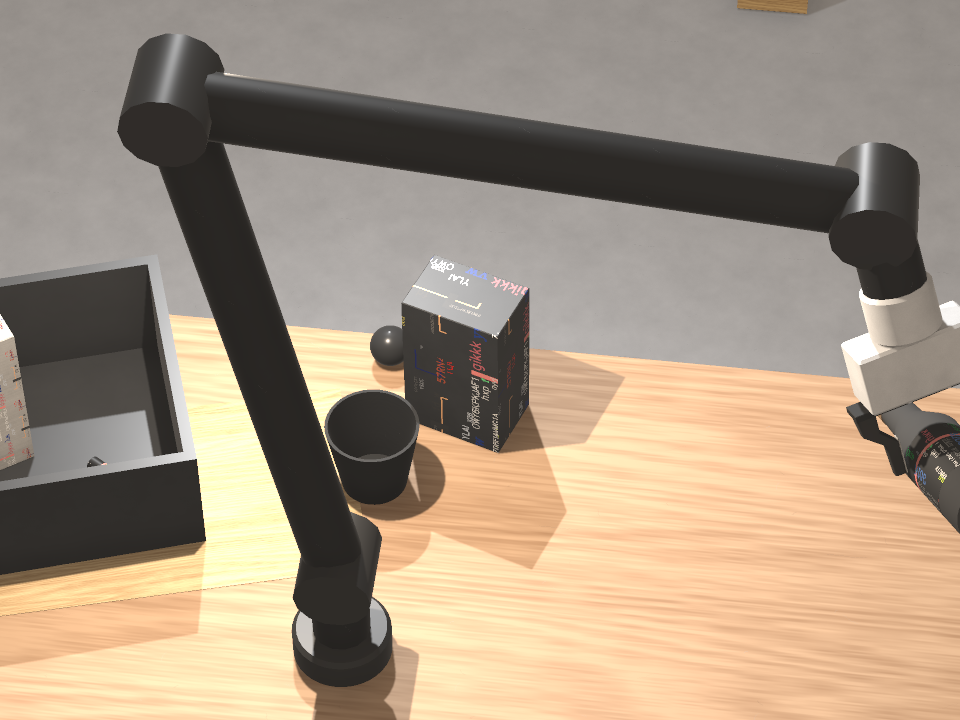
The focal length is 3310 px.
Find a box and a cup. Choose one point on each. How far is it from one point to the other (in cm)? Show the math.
Box: pixel (466, 352), depth ~ 307.4 cm
Cup: pixel (372, 443), depth ~ 314.9 cm
Gap across the image ~ 12.4 cm
Depth gap = 314.9 - 307.4 = 7.5 cm
Distance = sqrt(gap across the image**2 + depth gap**2) = sqrt(12.4**2 + 7.5**2) = 14.5 cm
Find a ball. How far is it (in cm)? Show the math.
Pixel: (387, 345)
Edge pixels: (386, 326), (386, 365)
Size in the image = 365 - 326 = 39 px
Actual size ~ 3.8 cm
Depth = focal length * actual size / size in the image = 3310 * 3.8 / 39 = 322.5 cm
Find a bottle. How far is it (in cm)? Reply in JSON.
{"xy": [930, 455], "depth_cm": 266.7}
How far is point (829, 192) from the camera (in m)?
2.580
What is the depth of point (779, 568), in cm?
306.8
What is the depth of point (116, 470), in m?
2.996
